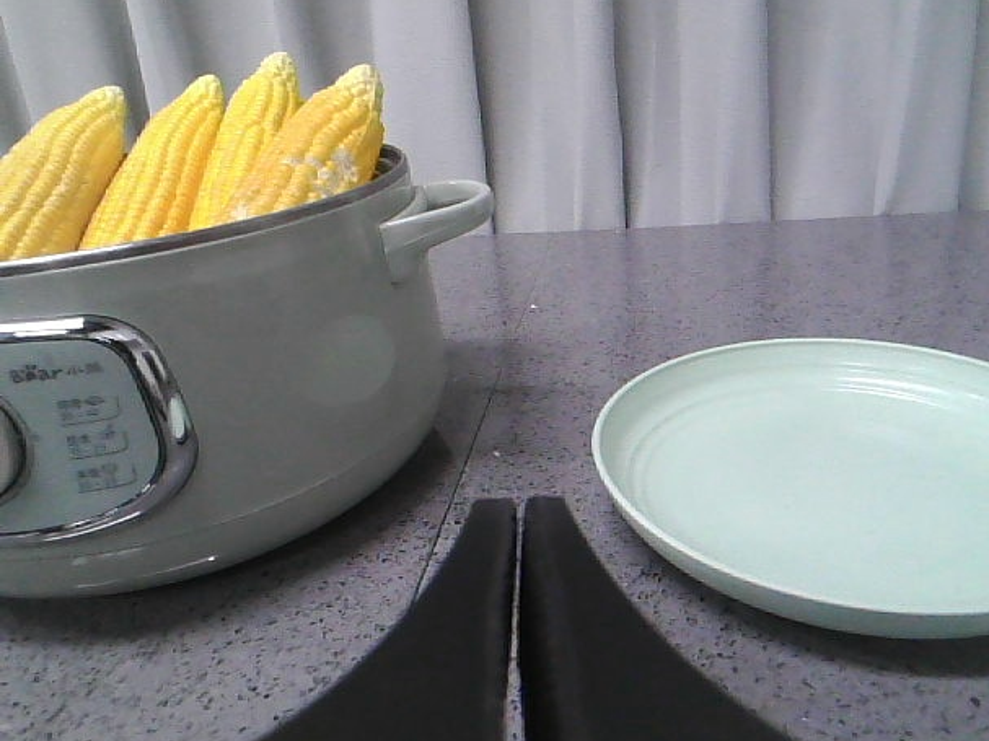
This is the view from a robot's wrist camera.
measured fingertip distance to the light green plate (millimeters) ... 242
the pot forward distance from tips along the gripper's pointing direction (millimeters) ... 142
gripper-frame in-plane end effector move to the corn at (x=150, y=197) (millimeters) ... left: 170; up: 4
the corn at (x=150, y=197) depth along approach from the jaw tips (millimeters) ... 283
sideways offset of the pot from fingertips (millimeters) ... left: 98
